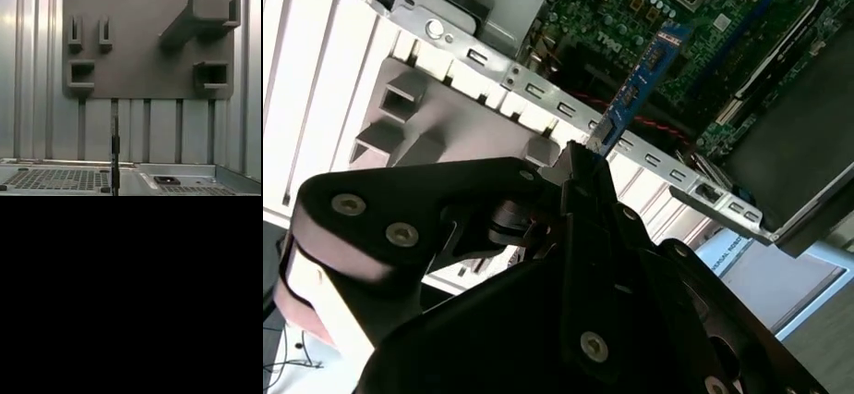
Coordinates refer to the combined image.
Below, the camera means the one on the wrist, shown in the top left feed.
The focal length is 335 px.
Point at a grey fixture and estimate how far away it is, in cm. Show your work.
Location: (149, 11)
Edge pixels: (62, 6), (240, 6)
Apparent size = 240 - 62 = 178 px
Actual size ≈ 20.2 cm
Depth = focal length · actual size / apparent size = 335 · 20.2 / 178 = 38.0 cm
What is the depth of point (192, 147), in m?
0.407
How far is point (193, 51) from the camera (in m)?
0.400
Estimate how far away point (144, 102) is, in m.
0.412
